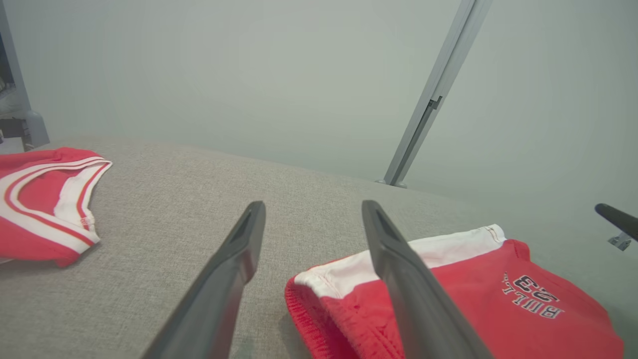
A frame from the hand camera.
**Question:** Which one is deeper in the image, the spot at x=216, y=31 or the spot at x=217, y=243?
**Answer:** spot at x=216, y=31

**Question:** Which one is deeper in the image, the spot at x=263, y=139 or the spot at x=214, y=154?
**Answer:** spot at x=263, y=139

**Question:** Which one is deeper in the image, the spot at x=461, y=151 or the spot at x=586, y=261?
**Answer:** spot at x=461, y=151

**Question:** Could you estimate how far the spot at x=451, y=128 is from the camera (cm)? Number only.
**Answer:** 68.1

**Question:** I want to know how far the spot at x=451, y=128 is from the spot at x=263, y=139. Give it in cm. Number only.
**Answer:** 52.4

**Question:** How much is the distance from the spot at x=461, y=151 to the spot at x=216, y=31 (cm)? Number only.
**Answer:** 71.6

